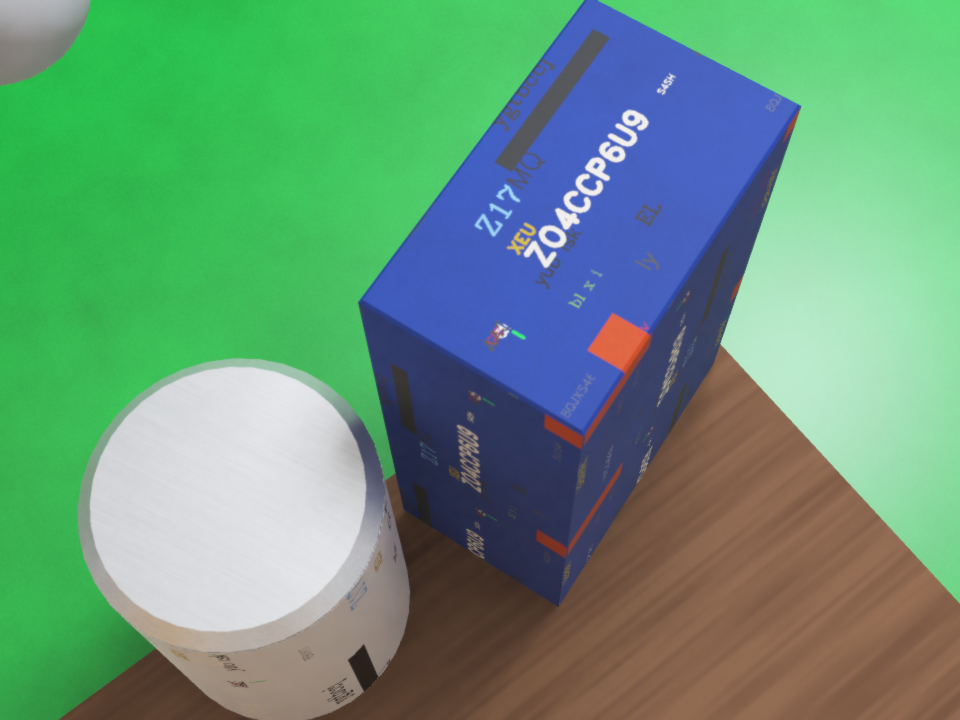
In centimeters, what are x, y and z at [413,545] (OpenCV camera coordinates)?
(-2.1, 5.8, 45.6)

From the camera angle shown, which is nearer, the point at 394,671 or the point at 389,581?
the point at 389,581

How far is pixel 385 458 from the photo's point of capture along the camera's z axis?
468 millimetres

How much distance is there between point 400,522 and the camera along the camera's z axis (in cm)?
45.9

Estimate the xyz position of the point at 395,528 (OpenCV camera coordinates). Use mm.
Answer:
(-23, 45, 393)

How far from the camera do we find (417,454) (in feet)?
1.293

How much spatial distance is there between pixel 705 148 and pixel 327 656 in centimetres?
15.9

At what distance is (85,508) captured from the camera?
1.144ft

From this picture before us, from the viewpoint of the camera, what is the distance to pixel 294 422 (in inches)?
13.96

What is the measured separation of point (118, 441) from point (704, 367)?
0.189 metres

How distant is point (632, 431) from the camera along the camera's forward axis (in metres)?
0.377

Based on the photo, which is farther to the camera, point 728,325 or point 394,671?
point 728,325

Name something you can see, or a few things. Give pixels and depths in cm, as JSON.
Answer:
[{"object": "can", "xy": [249, 537], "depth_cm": 34.4}]

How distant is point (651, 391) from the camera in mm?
368

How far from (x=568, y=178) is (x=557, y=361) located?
0.045 m

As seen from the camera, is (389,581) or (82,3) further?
(389,581)

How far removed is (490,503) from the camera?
392 mm

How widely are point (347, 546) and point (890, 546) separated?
0.194m
